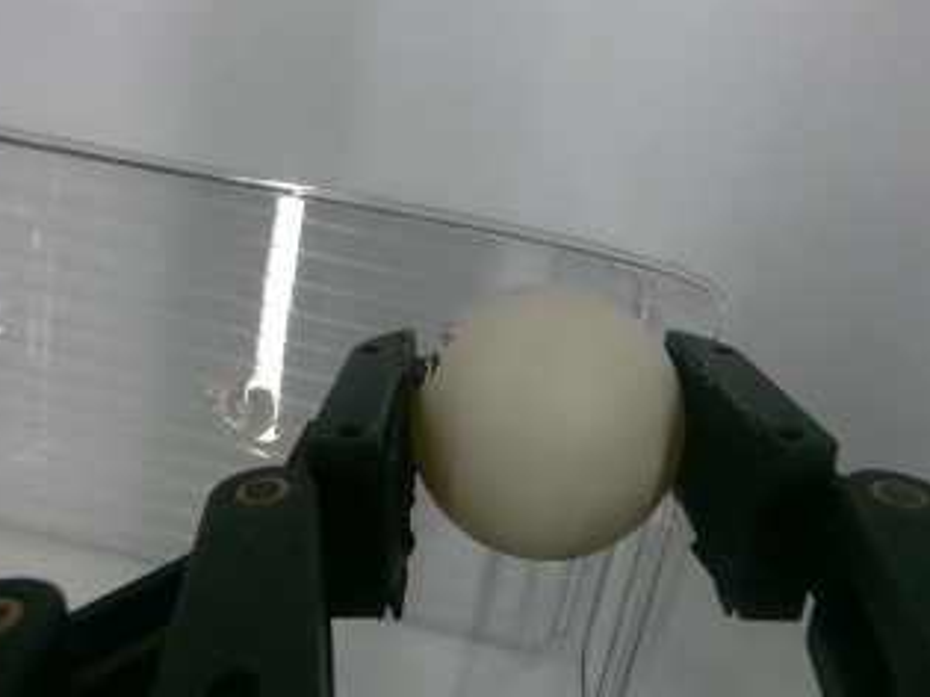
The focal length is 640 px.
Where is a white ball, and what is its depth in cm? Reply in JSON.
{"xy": [547, 409], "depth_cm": 7.5}
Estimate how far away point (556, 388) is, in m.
0.076
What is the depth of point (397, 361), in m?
0.085
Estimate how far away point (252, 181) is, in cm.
21.2
